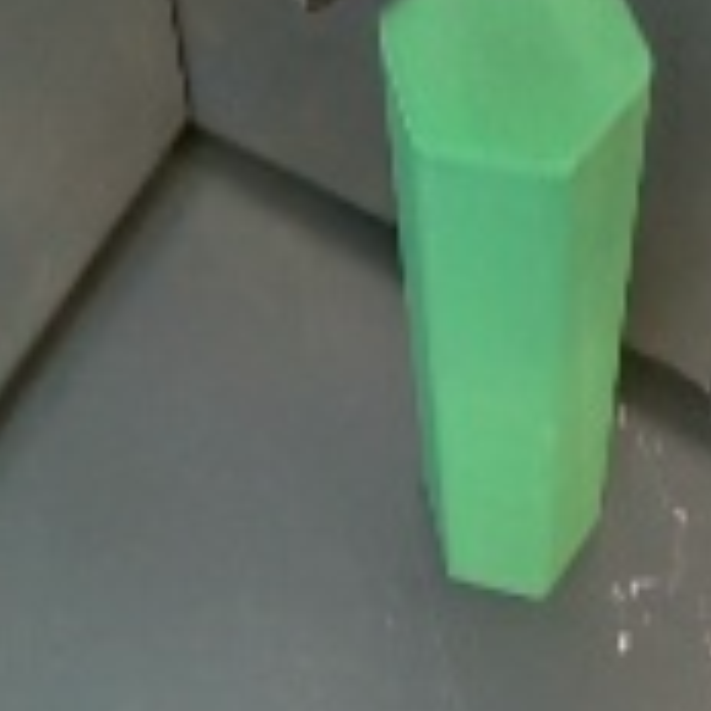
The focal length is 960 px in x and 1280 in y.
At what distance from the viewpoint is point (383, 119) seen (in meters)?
0.246

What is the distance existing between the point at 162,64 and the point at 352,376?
0.088 m

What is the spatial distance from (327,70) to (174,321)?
0.208ft

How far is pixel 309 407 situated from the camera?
0.782ft

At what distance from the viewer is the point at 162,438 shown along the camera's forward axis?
0.789ft

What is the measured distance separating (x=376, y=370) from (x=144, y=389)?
59 mm

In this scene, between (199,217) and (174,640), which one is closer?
(174,640)

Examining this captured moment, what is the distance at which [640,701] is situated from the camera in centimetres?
19.5

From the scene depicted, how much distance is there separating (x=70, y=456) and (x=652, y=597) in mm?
140

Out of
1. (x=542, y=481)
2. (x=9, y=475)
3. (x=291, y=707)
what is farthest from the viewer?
(x=9, y=475)

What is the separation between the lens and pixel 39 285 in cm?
25.0

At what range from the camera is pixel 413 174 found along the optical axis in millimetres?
138

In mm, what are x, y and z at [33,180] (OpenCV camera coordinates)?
(-80, -33, 251)

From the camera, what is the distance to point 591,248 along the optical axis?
143 millimetres

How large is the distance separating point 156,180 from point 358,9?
7.1cm

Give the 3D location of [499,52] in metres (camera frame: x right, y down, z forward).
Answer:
(0.021, -0.033, 0.139)

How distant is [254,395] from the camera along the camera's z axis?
0.797ft

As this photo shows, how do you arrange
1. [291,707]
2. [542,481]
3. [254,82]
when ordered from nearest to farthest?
1. [542,481]
2. [291,707]
3. [254,82]

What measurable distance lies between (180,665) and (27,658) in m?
0.035

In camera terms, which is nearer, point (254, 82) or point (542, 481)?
point (542, 481)

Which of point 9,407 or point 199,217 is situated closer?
point 9,407

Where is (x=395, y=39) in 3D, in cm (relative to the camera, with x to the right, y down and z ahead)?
(0.6, -3.5, 14.2)

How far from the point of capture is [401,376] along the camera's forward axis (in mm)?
239
